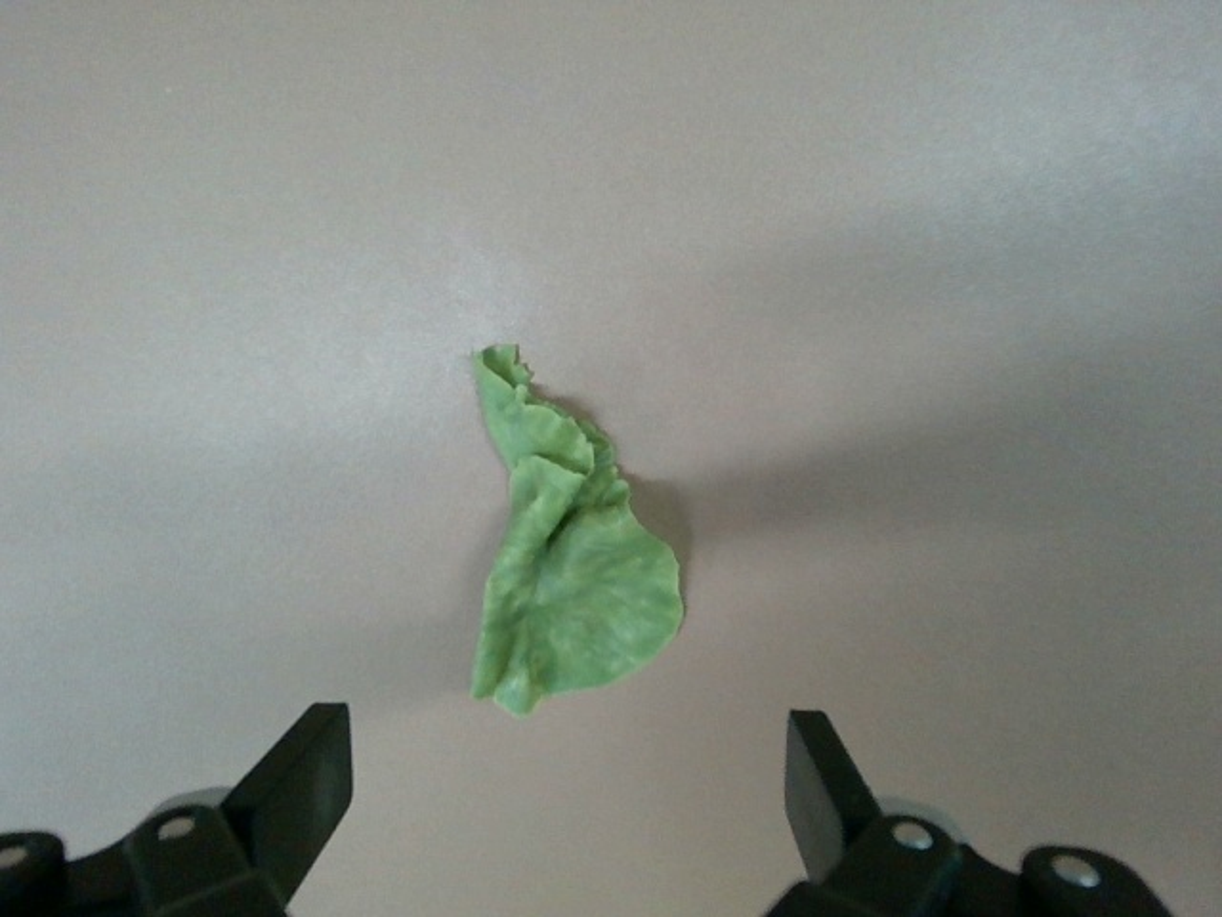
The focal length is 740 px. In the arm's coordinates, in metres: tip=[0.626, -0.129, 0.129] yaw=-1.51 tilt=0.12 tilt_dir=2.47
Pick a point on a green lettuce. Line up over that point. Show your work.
Green lettuce: at (583, 606)
Where the gripper would land: (615, 570)
Error right in the image: about -0.013 m
Error up in the image: about -0.017 m
Image right, in the arm's axes = (cos(yaw), sin(yaw)) = (cos(-1.51), sin(-1.51)) = (0.061, -0.998)
Image up, in the arm's axes = (-sin(yaw), cos(yaw)) = (0.998, 0.061)
Move = error right * image right + error up * image up = -0.013 * (0.061, -0.998) + (-0.017) * (0.998, 0.061) = (-0.018, 0.012) m
Target = tip + move = (0.626, -0.129) + (-0.018, 0.012) = (0.608, -0.117) m
Length of the move = sqrt((-0.018)^2 + 0.012^2) = 0.022 m
Lined up before moving (within 0.02 m)? 0.022 >= 0.02, so no
